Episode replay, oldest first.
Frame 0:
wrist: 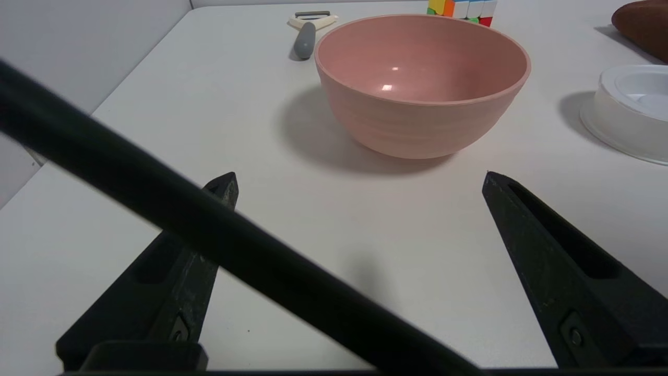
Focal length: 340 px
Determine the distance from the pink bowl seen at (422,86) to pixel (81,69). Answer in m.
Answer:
0.329
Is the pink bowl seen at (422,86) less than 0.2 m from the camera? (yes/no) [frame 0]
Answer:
no
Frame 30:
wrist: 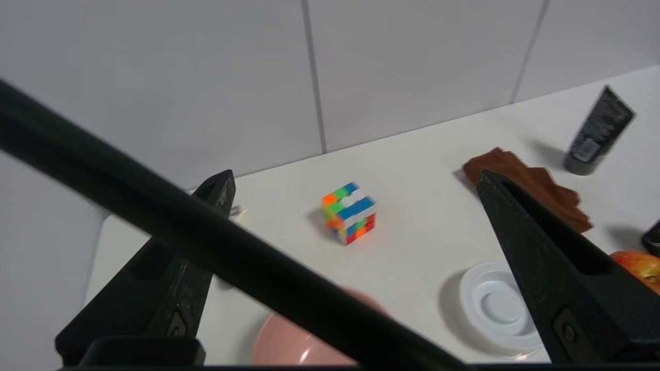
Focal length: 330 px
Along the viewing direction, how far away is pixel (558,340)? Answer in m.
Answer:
0.081
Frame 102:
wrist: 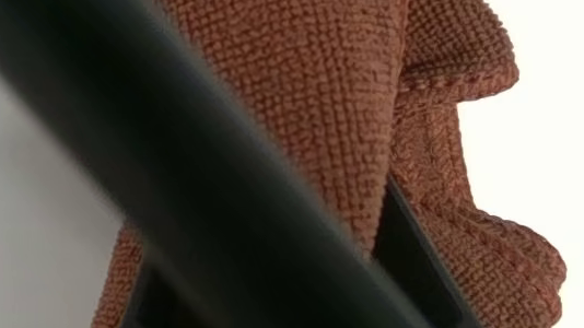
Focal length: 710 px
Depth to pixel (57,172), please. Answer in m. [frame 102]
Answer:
0.171
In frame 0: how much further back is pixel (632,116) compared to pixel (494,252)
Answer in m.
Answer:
0.046
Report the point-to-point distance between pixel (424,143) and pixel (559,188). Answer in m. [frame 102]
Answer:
0.047
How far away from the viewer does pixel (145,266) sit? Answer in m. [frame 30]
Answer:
0.077
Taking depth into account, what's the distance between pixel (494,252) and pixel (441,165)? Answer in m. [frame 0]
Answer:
0.082
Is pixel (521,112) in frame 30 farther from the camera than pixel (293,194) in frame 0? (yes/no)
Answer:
yes
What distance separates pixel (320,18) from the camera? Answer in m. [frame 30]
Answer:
0.457
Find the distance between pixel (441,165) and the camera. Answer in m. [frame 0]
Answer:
0.262
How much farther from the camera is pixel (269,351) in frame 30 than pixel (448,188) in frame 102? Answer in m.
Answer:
0.176
